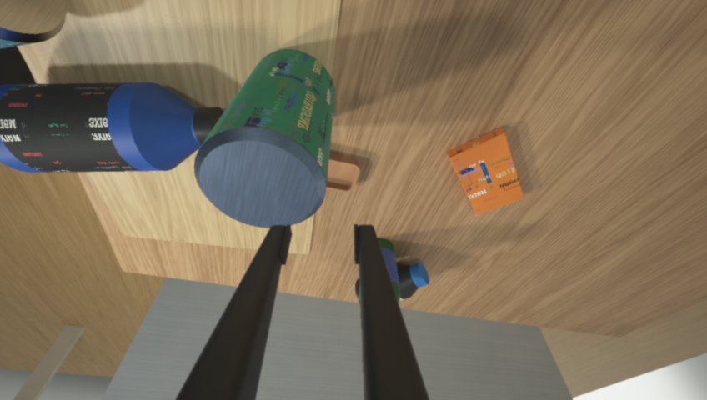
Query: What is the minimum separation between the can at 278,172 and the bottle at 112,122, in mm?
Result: 21
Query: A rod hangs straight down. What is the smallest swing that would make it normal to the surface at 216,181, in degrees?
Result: 0
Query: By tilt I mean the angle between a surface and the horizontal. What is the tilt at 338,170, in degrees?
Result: 0
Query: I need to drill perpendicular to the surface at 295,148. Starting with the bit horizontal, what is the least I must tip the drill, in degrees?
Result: 44
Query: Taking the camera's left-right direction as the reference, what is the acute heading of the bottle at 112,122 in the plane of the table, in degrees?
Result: 1
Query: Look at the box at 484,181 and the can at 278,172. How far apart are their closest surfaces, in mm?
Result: 116
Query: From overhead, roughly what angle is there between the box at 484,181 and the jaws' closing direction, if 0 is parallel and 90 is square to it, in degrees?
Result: 58
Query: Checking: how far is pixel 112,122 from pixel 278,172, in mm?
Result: 137
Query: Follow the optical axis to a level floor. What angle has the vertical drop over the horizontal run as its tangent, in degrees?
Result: 47
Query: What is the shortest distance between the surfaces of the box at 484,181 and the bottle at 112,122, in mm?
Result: 193
